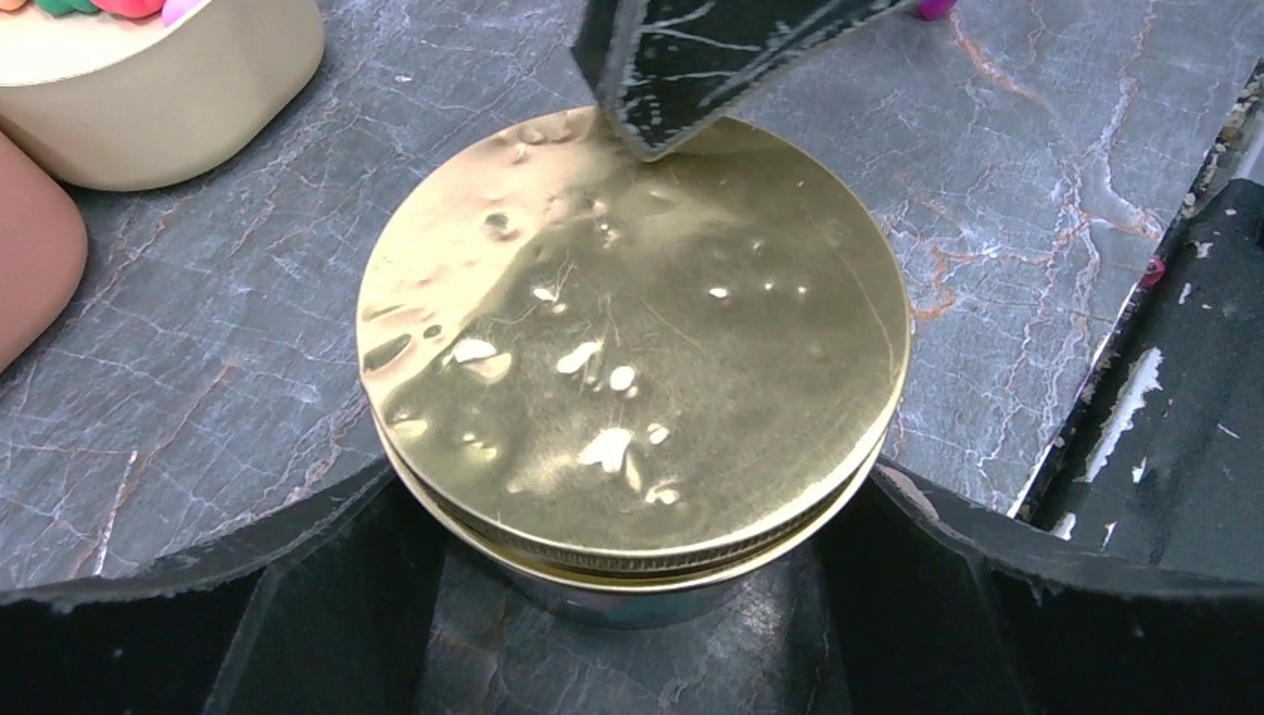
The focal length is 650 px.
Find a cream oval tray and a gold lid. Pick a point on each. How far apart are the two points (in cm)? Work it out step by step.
Cream oval tray: at (137, 97), depth ≈ 16.4 cm
Gold lid: at (634, 319), depth ≈ 9.0 cm
Gap across the image ≈ 14.3 cm
Depth gap = 16.4 - 9.0 = 7.4 cm
Straight-line distance = √(gap across the image² + depth gap²) = √(14.3² + 7.4²) = 16.1 cm
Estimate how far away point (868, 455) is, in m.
0.082
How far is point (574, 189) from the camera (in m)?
0.103
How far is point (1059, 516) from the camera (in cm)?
14.5
